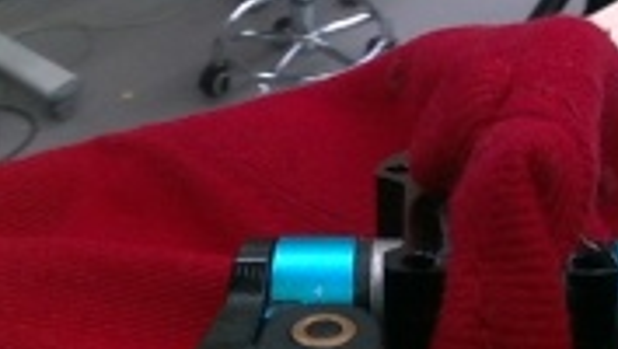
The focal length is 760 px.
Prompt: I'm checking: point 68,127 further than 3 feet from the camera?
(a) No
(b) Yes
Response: (b)

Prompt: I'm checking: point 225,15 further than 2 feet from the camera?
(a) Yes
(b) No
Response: (a)

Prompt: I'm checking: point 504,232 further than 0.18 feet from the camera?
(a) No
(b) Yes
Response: (b)

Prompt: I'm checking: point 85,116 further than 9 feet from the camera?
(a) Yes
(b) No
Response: (b)

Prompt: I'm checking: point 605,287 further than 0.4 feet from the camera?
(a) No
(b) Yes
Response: (a)

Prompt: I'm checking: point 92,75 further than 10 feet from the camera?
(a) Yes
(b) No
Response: (b)

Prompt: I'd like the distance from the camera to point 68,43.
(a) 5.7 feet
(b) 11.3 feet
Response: (a)

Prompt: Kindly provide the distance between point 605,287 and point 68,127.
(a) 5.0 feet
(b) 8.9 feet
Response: (a)

